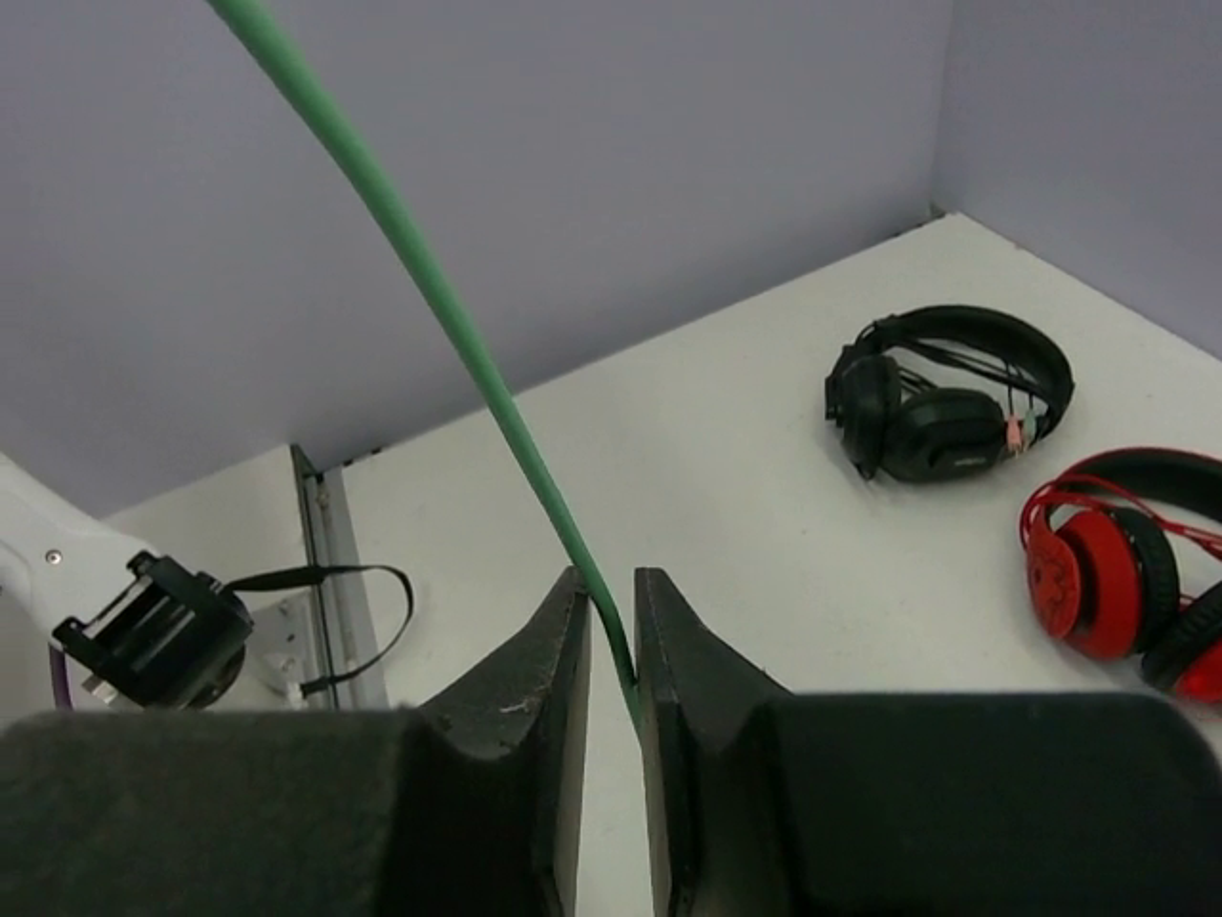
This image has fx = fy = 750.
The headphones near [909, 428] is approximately 0.181 m in width.
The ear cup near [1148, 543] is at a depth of 0.405 m.
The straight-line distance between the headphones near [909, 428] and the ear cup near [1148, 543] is 0.162 m.
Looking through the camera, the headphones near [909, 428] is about 0.524 m away.
